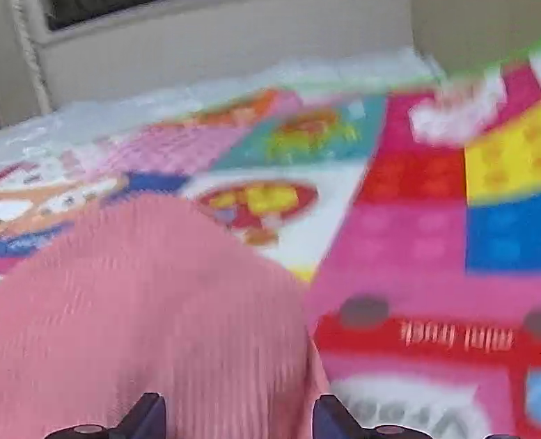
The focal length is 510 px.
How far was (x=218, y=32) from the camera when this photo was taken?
2.106 metres

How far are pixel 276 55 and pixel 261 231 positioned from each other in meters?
1.857

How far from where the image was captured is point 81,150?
31.28 inches

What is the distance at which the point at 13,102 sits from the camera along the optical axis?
2150 millimetres

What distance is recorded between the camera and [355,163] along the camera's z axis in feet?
1.667

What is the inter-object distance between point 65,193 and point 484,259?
1.610ft

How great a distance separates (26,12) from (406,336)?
7.867 feet

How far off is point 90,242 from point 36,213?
0.414 meters

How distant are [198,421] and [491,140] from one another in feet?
1.287

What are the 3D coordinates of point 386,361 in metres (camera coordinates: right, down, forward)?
(0.058, 0.069, 0.246)

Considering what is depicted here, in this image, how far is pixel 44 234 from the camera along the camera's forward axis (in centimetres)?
49.0

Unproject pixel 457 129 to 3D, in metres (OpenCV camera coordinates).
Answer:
(0.186, -0.093, 0.492)

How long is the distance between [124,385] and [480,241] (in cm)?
26.5

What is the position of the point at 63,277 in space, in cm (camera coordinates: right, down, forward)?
(-8.0, 2.1, 18.8)

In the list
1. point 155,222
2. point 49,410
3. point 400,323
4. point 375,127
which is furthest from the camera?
point 375,127

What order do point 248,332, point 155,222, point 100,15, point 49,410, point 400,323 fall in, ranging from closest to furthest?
point 49,410 → point 248,332 → point 155,222 → point 400,323 → point 100,15

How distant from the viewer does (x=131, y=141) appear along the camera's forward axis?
0.750 metres

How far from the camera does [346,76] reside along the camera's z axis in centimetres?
96.2

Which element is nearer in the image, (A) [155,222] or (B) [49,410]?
(B) [49,410]

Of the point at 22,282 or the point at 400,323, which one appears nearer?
the point at 22,282

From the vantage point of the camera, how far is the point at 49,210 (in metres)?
0.561

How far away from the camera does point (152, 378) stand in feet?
0.504
